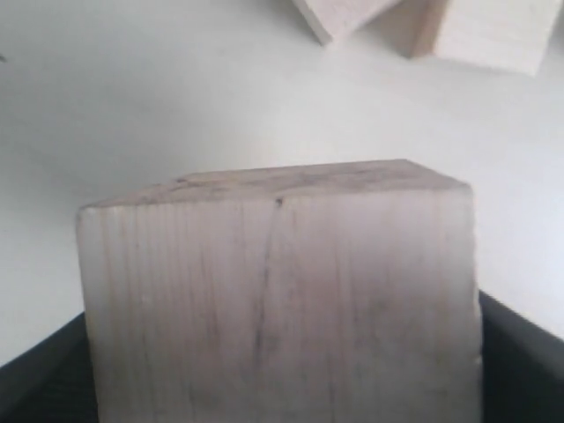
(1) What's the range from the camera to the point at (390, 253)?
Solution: 6.9 cm.
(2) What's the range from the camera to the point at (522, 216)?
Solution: 22.1 cm.
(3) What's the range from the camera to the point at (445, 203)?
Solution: 6.8 cm.
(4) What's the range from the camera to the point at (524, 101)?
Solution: 20.8 cm.
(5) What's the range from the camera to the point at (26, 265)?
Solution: 24.0 cm.
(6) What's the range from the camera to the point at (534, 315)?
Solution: 23.3 cm.
